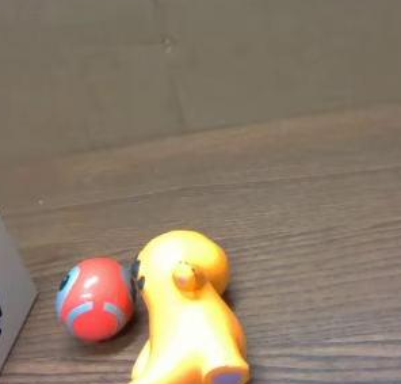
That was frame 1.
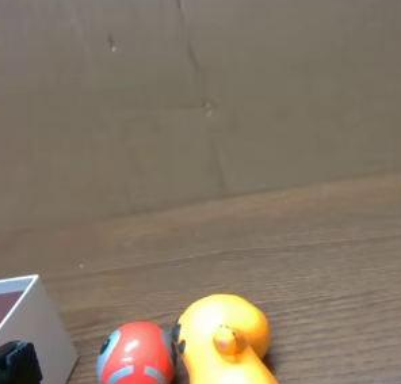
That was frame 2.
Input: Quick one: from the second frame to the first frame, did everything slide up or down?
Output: up
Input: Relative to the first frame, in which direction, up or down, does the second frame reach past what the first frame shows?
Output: up
